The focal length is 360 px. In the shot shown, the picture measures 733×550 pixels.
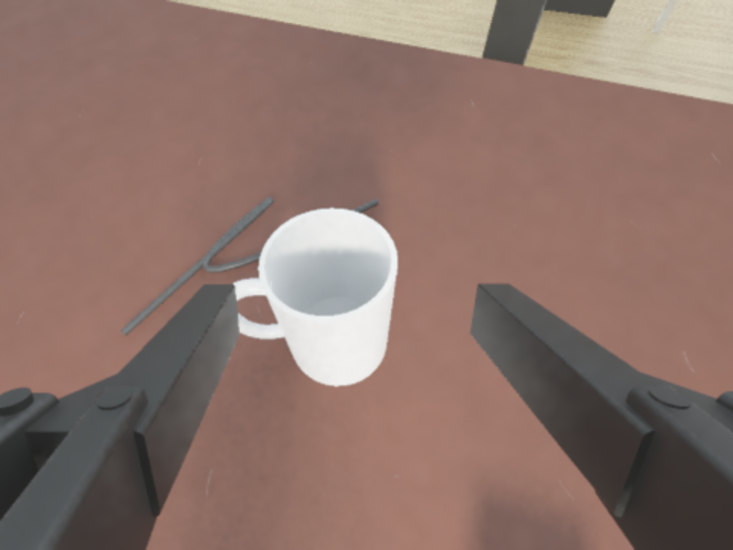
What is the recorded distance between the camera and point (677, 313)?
30.8cm

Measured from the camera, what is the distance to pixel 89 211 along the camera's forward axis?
365 millimetres

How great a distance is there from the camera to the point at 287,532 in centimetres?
21.7

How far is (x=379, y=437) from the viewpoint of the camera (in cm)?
25.0

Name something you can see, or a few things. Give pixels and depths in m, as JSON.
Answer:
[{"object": "mug", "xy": [327, 283], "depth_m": 0.286}]

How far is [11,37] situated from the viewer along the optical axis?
624 millimetres

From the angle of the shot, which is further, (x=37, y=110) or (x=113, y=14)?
(x=113, y=14)

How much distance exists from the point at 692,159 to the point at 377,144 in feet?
1.029

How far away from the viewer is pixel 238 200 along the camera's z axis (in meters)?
0.374

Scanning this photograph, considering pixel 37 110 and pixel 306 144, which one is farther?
pixel 37 110

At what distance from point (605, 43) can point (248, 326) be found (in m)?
2.464

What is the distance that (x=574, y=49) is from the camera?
1961 mm

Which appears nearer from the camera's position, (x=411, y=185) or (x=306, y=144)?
(x=411, y=185)

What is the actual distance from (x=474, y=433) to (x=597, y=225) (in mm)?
229

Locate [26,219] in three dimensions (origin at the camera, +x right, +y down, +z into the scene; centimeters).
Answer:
(-38.8, -6.4, 35.8)

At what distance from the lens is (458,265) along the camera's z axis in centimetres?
33.1

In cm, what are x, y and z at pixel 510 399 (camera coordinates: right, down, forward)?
(9.8, 8.7, 26.8)

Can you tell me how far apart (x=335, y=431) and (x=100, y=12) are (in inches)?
37.04
